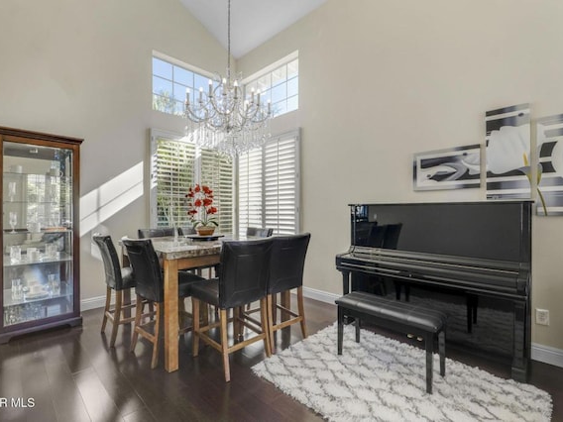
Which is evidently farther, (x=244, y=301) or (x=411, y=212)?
(x=411, y=212)

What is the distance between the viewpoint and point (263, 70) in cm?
489

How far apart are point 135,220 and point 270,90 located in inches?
116

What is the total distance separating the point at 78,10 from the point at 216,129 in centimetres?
233

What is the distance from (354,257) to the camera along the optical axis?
3.03 metres

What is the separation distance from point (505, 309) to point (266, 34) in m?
4.70

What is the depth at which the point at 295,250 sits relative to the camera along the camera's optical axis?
272cm

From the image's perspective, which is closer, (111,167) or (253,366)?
(253,366)

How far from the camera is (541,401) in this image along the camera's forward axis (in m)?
1.89

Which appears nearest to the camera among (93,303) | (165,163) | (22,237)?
(22,237)

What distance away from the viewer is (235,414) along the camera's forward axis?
1.80 m

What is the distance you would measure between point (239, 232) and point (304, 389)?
11.4ft

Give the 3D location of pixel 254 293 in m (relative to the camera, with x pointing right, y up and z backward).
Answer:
(-0.23, -0.68, -2.43)

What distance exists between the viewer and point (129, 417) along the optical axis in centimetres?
177

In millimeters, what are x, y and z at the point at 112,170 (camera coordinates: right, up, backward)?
(-2203, 524, -3833)

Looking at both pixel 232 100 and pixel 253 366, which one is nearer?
pixel 253 366

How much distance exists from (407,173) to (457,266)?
1.15 metres

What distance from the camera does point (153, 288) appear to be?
7.81 feet

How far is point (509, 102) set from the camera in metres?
2.57

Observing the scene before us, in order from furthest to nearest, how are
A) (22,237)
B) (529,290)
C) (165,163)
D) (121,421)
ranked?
(165,163), (22,237), (529,290), (121,421)

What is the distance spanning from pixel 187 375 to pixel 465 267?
7.70 feet

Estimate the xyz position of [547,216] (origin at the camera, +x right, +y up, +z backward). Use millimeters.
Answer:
(2140, -43, -2381)

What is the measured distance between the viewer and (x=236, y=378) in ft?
7.15
